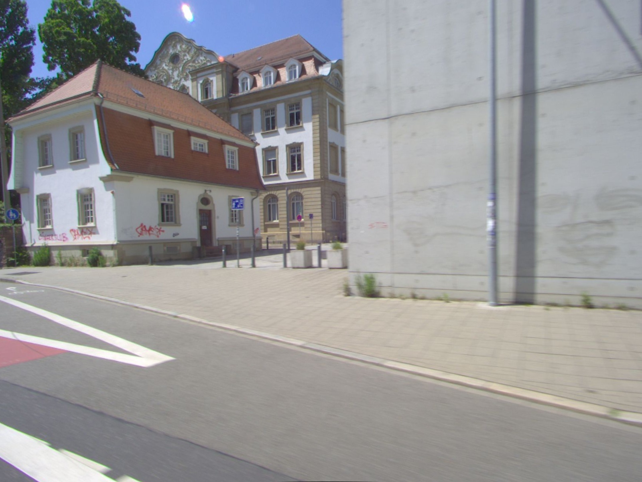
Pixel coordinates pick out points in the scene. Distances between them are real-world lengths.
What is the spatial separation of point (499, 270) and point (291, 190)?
33.5 m

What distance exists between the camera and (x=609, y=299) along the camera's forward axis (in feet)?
22.1

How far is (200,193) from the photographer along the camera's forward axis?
2414 cm

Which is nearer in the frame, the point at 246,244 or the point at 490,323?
the point at 490,323

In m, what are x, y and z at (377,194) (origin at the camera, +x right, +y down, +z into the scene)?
(1.26, -0.99, 8.77)

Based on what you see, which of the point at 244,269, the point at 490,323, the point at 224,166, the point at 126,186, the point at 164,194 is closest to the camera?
the point at 490,323

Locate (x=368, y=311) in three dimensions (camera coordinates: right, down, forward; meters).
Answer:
(0.92, 1.32, 7.68)

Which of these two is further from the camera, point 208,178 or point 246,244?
point 246,244

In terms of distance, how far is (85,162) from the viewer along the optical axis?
2045 cm

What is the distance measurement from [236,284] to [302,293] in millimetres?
2970

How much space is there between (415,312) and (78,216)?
65.8 ft

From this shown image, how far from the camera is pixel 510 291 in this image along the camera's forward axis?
24.6 ft

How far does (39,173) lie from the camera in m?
22.7

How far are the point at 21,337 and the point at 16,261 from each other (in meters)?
21.2

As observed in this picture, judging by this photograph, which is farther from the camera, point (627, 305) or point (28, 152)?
point (28, 152)

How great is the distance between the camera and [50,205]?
74.1 feet

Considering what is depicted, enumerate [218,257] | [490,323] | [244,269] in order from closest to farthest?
[490,323]
[244,269]
[218,257]

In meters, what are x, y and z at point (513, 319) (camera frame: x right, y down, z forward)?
(3.23, 1.27, 6.54)

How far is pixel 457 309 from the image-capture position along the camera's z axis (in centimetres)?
744

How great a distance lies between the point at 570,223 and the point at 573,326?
6.50ft

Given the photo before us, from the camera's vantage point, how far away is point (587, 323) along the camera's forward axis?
6.02 m

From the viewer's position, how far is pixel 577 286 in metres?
6.98

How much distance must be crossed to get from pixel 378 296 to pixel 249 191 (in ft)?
66.3
